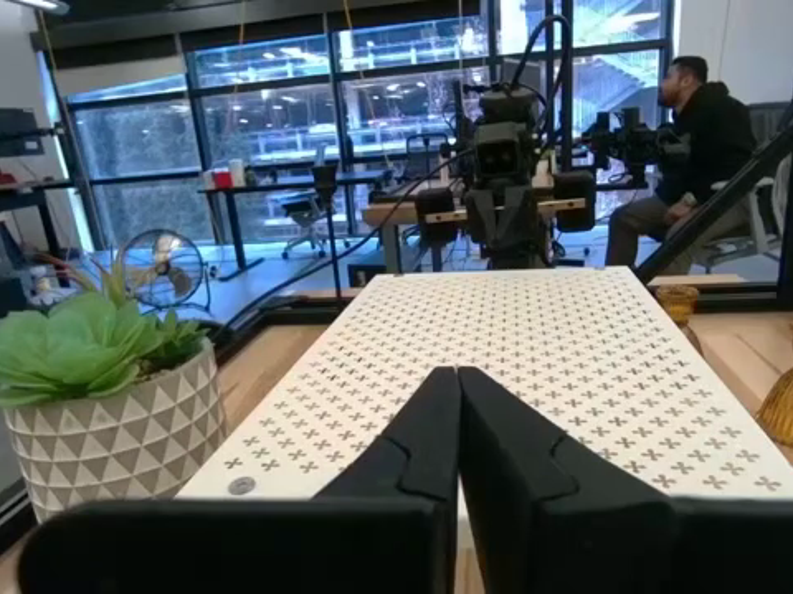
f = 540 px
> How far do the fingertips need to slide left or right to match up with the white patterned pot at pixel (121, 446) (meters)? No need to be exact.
left 0.19
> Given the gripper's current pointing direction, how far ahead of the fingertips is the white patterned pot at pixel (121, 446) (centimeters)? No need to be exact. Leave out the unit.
18
